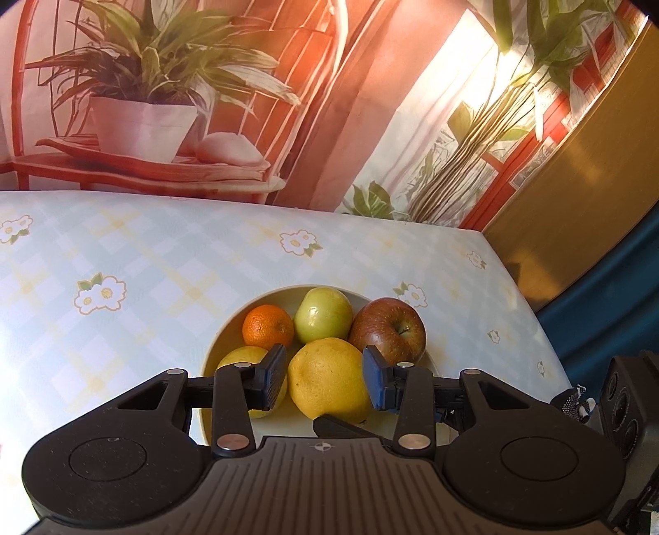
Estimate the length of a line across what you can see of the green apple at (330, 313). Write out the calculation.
Actual size ≈ 4.4 cm
Edges: (293, 318), (353, 310)
Apparent size = √((353 - 293)² + (318 - 310)²) = 61 px
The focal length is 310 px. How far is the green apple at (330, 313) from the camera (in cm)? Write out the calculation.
Depth = focal length · actual size / apparent size = 310 · 4.4 / 61 = 22.4 cm
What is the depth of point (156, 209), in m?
0.270
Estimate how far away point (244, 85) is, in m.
0.290
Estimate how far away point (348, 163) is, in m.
0.444
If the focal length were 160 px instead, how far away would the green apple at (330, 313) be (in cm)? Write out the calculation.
Depth = focal length · actual size / apparent size = 160 · 4.4 / 61 = 11.5 cm
